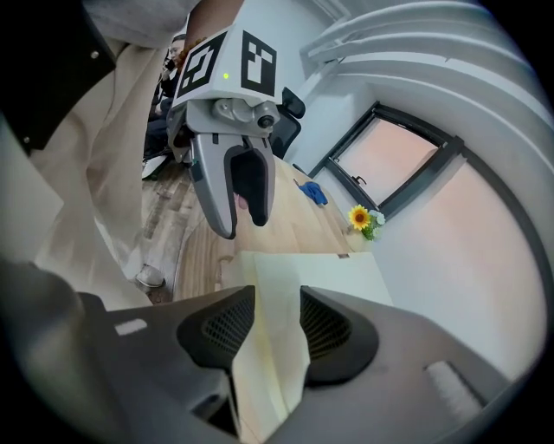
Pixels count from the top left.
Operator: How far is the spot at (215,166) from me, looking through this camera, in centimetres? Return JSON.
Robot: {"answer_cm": 8.7}
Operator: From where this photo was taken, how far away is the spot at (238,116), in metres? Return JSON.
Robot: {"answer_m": 0.086}
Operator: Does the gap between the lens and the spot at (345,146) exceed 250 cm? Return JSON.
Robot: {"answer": false}
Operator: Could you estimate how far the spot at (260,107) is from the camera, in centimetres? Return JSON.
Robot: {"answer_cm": 9.2}
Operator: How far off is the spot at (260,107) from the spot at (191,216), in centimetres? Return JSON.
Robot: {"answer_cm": 111.5}
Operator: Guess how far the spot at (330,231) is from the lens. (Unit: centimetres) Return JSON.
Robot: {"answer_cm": 48.5}
